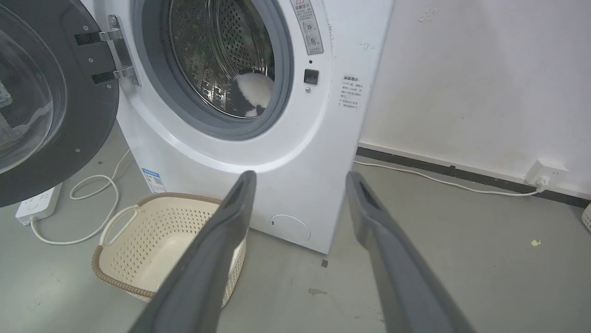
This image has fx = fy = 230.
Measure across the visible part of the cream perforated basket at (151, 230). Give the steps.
Real size ≈ 24.9 cm
Edges: (112, 284), (179, 193)
Apparent size = √((179 - 112)² + (284 - 193)²) = 113 px
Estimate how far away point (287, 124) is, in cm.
44.3
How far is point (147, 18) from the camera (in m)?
0.425
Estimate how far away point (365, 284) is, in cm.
60.7
